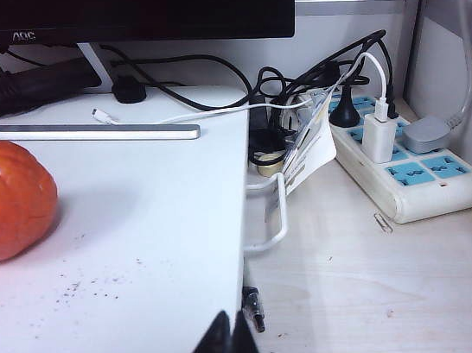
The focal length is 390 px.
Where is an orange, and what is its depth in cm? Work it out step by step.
Location: (17, 198)
Opposite edges: (23, 147), (23, 252)
Apparent span = 252 - 147 = 105 px
True span: about 6.7 cm
Distance = focal length * true span / apparent span = 390 * 6.7 / 105 = 24.9 cm
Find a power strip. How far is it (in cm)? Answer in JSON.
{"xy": [411, 168], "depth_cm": 38.1}
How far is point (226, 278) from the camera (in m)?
0.236
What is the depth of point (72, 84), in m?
0.480
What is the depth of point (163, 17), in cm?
38.7
